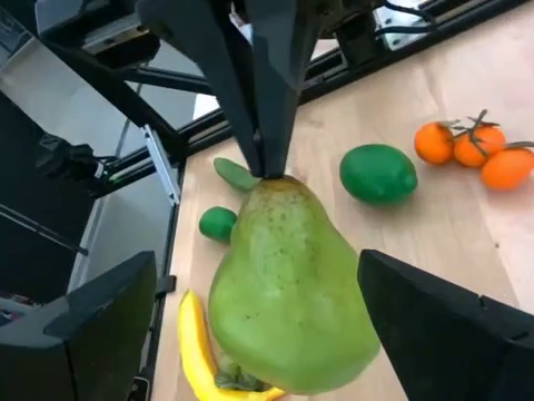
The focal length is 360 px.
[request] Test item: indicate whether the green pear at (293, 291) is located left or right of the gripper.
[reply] I'm going with right.
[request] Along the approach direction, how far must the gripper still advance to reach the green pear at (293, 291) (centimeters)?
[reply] The green pear at (293, 291): 1.5 cm.
